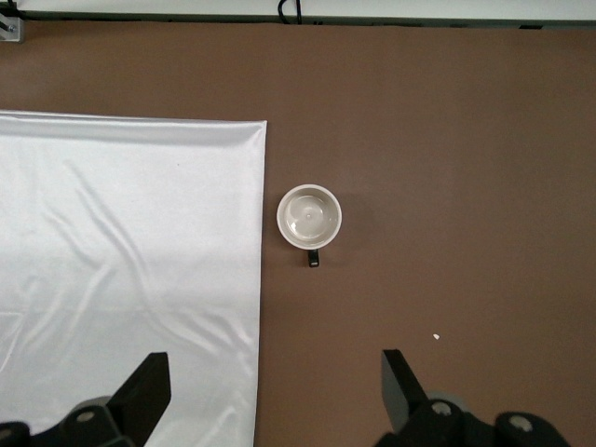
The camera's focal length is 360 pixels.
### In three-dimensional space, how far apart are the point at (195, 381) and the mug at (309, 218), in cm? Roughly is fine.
around 34 cm

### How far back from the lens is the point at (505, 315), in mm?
around 600 mm

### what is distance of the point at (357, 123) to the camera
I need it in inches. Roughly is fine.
around 24 in

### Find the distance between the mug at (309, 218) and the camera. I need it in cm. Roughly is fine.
around 61 cm

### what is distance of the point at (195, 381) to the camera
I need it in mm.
around 614 mm

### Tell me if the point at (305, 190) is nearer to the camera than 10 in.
no

